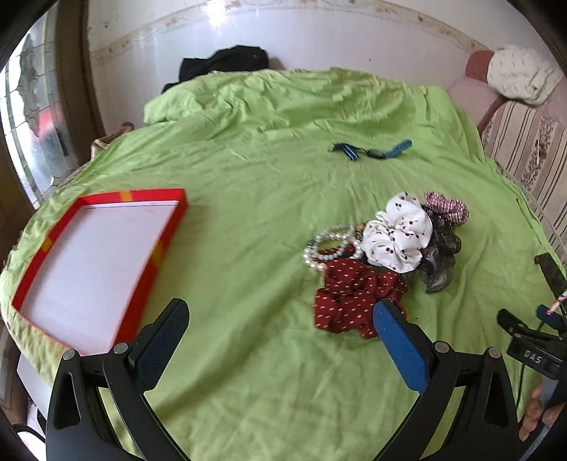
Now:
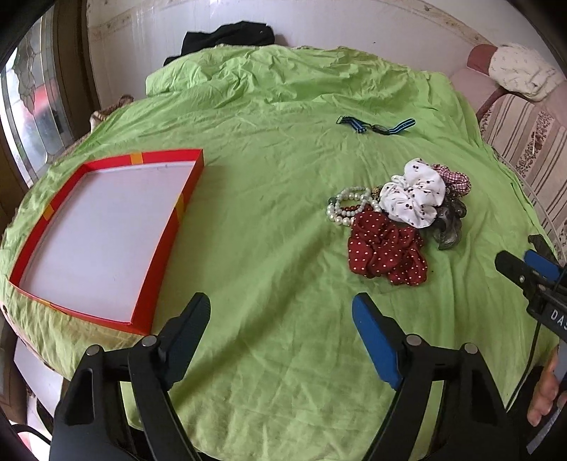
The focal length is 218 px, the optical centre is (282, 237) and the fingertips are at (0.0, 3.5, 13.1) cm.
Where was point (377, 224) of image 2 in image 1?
[351, 273]
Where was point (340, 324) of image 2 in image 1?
[298, 380]
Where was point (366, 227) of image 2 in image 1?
[339, 277]
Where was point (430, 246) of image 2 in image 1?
[416, 289]
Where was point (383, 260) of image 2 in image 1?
[351, 317]
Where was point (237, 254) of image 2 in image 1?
[207, 303]
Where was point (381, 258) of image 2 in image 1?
[348, 314]
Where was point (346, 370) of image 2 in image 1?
[301, 424]
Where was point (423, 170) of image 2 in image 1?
[407, 208]
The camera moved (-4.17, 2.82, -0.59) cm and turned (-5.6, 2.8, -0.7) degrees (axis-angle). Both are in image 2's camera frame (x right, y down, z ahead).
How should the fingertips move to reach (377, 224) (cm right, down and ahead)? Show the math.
Match in image 1: (351, 273)
Lens distortion: too large to triangulate
Depth: about 20.5 cm
Right of the camera: about 9.6 cm
Down from the camera: about -1.3 cm
From the fingertips = (right, down, depth) - fingertips = (9.6, -1.3, 20.5) - (0.0, 3.5, 13.1) = (9.6, -4.8, 7.4) cm
Is that point where the fingertips would close? no
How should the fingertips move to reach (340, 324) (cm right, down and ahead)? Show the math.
Match in image 1: (298, 380)
Lens distortion: large, but it mostly cancels out here
Without the rotation = (298, 380) rotated by (5.6, -2.8, 0.7) degrees = (285, 351)
Disparity in x = 285 - 340 = -55 px
Pixels from centre = 285 - 282 = 3 px
Depth = (focal length * move right - pixels from centre * move ahead) / disparity = (218 * (-4.17) - 3 * (-0.59)) / (-55) = (-909.06 - (-1.77)) / (-55) = -907.29 / (-55) = 16.5 cm
Right of the camera: about 4.8 cm
Down from the camera: about 7.2 cm
From the fingertips = (right, down, depth) - fingertips = (4.8, 7.2, 16.5) - (0.0, 3.5, 13.1) = (4.8, 3.7, 3.4) cm
Is that point where the fingertips would close? no
